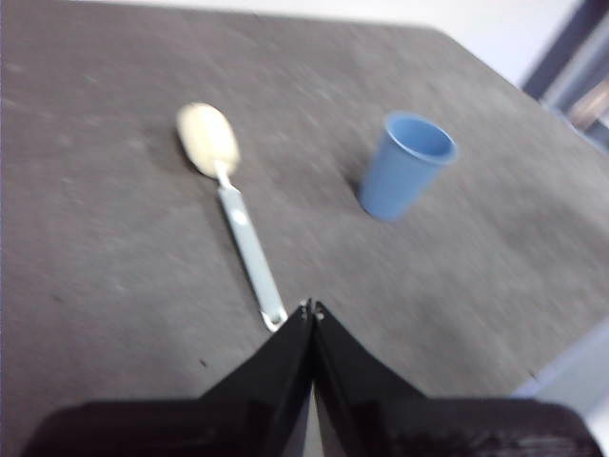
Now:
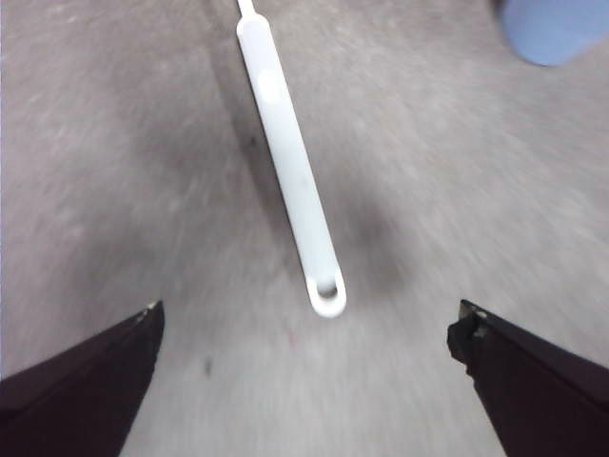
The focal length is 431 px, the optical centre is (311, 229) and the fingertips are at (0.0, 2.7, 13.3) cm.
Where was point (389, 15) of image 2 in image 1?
[299, 194]
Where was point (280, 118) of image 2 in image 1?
[246, 232]
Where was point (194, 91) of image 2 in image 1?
[193, 223]
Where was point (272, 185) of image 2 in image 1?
[240, 269]
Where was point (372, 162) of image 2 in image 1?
[297, 260]
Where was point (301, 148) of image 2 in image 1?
[258, 247]
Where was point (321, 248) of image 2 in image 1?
[272, 297]
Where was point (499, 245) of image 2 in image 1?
[372, 301]
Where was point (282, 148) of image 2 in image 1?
[247, 246]
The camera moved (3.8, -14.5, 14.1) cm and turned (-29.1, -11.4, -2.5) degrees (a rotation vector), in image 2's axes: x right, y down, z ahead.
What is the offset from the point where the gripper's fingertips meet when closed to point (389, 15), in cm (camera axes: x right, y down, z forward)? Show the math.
Match in image 1: (299, 194)
Lens distortion: small
Corrected for the turn = (299, 194) rotated by (29.1, 11.4, 2.5) degrees = (401, -61)
Parallax in y = -61 - 15 = -76 px
Pixels from centre = -61 - 229 = -290 px
Depth = (focal length * move down - pixels from centre * move ahead) / parallax = (431 * (-14.5) - (-290) * 14.1) / (-76) = (-6249.5 - (-4089)) / (-76) = -2160.5 / (-76) = 28.4 cm
Right of the camera = (x - centre x) * depth / focal length = (389 - 311) * 28.4 / 431 = 5.1 cm
Down from the camera = (y - centre y) * depth / focal length = (15 - 229) * 28.4 / 431 = -14.1 cm
From the fingertips = (right, down, depth) - fingertips = (5.1, -14.1, 28.4) - (0.0, 2.7, 13.3) = (5.1, -16.8, 15.1) cm
Between the fingers? no
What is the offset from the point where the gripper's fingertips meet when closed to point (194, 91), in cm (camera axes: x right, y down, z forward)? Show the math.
Match in image 1: (193, 223)
Lens distortion: small
Corrected for the turn = (193, 223) rotated by (29.1, 11.4, 2.5) degrees = (278, -19)
Parallax in y = -19 - 91 = -110 px
Pixels from centre = -19 - 229 = -248 px
Depth = (focal length * move down - pixels from centre * move ahead) / parallax = (431 * (-14.5) - (-248) * 14.1) / (-110) = (-6249.5 - (-3496.8)) / (-110) = -2752.7 / (-110) = 25.0 cm
Right of the camera = (x - centre x) * depth / focal length = (194 - 311) * 25.0 / 431 = -6.8 cm
Down from the camera = (y - centre y) * depth / focal length = (91 - 229) * 25.0 / 431 = -8.0 cm
From the fingertips = (right, down, depth) - fingertips = (-6.8, -8.0, 25.0) - (0.0, 2.7, 13.3) = (-6.8, -10.7, 11.7) cm
Between the fingers? no
